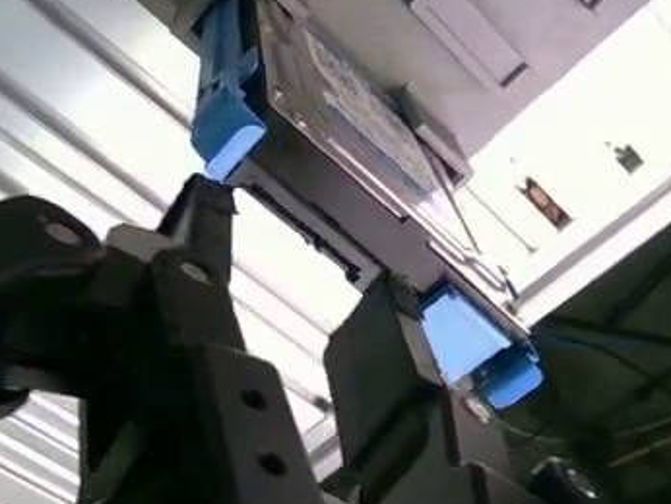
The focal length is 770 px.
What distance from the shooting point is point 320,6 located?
31.2cm

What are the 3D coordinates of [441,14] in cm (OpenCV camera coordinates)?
(4.0, -9.1, 31.2)

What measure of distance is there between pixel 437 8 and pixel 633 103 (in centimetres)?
10.9

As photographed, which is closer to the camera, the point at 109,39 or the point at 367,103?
the point at 367,103

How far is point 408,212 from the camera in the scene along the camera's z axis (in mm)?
199

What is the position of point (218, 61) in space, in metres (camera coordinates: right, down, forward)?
(-0.033, -0.053, 0.216)

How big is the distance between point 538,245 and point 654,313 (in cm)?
111.0

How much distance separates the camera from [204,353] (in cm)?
8.8

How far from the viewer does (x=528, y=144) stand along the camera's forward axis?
366 mm

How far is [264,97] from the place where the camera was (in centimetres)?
18.1

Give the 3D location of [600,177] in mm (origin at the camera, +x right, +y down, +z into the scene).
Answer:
(122, -34, 379)

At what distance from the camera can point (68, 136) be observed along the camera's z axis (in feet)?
1.101

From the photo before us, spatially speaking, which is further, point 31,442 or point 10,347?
point 31,442

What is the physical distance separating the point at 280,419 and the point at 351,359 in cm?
6.4

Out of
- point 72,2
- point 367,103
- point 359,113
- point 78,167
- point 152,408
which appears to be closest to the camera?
point 152,408

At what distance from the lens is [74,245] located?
102 millimetres

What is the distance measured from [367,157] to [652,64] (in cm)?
20.2

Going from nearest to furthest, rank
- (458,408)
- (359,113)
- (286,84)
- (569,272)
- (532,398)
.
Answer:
(458,408) → (286,84) → (359,113) → (569,272) → (532,398)

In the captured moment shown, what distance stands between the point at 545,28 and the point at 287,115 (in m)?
0.185

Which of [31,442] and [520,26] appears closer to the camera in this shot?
[520,26]

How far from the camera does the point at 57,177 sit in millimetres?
345

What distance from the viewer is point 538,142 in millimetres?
366

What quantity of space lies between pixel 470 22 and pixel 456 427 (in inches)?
9.28
